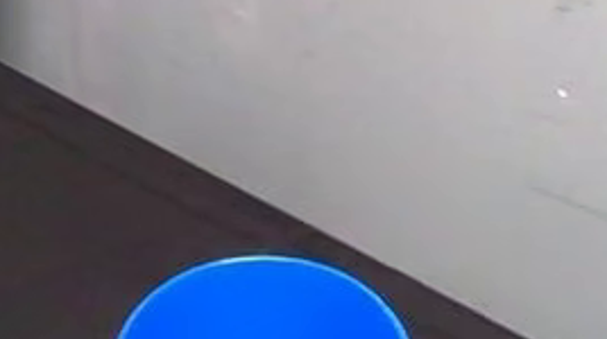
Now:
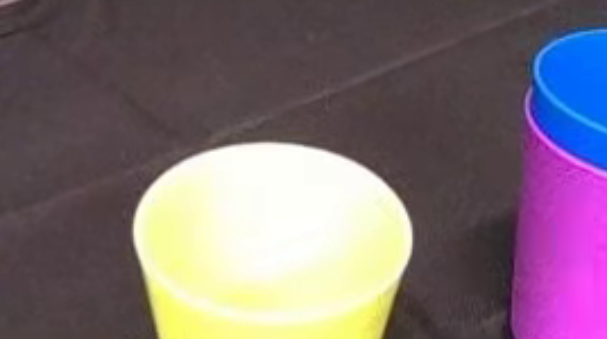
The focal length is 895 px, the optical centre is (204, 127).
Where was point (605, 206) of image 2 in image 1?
out of view
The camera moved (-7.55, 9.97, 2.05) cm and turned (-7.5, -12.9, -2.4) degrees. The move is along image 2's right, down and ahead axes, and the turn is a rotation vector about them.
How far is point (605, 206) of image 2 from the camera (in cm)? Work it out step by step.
Same point in image 1: out of view, so can't triangulate
Depth by eye: about 22.5 cm
